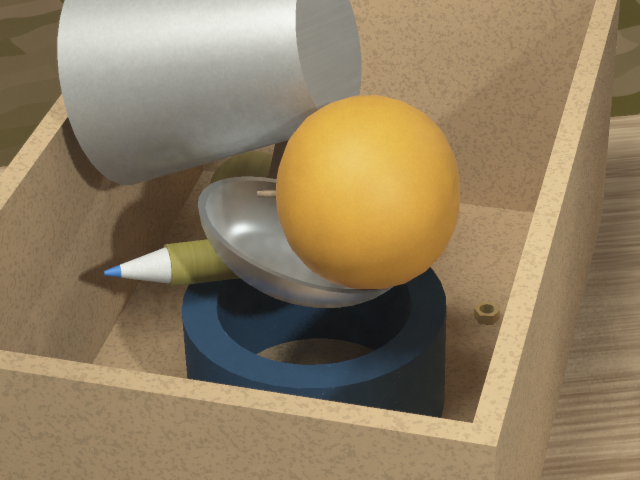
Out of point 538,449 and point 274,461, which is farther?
point 538,449

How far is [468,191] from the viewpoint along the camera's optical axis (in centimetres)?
82.4

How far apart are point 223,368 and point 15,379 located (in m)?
0.12

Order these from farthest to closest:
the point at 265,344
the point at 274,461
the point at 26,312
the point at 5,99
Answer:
the point at 5,99
the point at 265,344
the point at 26,312
the point at 274,461

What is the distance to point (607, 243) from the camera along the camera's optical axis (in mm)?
805

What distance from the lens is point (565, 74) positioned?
2.545 feet

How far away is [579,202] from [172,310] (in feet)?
0.61

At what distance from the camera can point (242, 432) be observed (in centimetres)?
54.2

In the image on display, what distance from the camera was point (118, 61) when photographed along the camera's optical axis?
649 mm

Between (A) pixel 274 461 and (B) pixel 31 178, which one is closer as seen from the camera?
(A) pixel 274 461

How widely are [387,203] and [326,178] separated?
0.074 feet

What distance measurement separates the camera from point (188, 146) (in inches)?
26.07

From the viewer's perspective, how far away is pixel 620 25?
2856 mm

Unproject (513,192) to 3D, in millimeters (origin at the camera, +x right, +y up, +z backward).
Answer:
(89, 22, -818)

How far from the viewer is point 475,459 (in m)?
0.52

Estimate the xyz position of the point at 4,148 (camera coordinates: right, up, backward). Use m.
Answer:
(-0.462, 0.134, -2.595)

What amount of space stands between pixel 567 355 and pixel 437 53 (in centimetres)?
15.0
